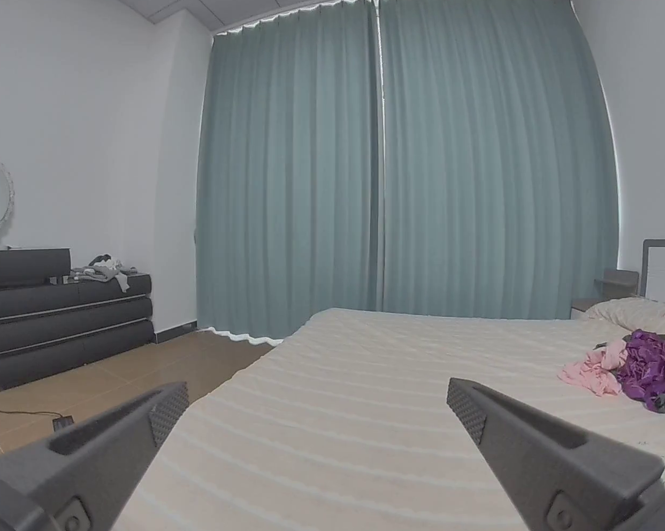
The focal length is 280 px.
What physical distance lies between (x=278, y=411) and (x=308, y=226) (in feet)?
5.107

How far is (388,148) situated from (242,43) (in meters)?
1.764

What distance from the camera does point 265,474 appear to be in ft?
1.324

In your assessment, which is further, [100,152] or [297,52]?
[297,52]

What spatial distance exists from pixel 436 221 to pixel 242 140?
1.649 m

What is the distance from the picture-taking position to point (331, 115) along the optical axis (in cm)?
188.4

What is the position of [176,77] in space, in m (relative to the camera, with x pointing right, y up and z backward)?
(-1.288, 1.562, -1.808)

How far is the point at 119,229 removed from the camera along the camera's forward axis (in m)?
1.901

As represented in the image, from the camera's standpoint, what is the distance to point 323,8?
1.814 metres

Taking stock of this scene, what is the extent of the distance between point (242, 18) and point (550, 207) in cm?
302.3

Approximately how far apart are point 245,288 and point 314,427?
1.809 m

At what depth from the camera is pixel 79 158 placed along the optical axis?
1473 mm

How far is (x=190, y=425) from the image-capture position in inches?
19.89

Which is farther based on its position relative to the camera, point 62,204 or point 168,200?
point 168,200

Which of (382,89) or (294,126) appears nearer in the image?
(382,89)

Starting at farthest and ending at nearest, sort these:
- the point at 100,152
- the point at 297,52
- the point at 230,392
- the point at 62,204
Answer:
the point at 297,52 > the point at 100,152 > the point at 62,204 > the point at 230,392

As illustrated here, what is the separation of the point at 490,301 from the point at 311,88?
79.75 inches

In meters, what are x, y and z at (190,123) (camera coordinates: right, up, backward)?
(-1.222, 1.230, -2.047)

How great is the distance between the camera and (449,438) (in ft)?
1.647

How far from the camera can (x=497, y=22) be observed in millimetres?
1483

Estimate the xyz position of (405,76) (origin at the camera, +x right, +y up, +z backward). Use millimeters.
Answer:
(541, 1355, -1715)

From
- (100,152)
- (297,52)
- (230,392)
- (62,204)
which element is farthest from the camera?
(297,52)

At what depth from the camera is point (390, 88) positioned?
1.748 meters
